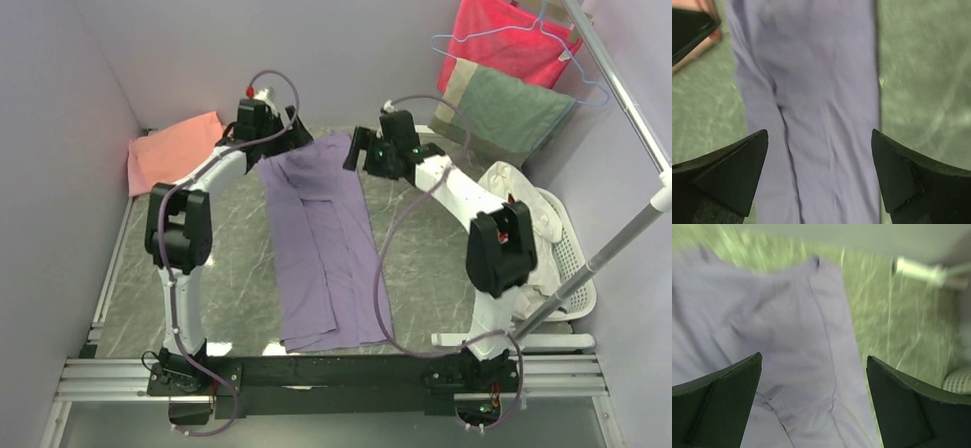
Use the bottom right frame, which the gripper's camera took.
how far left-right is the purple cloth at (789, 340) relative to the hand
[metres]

left 0.045 m

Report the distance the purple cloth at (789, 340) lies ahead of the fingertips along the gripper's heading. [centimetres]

~9.5 cm

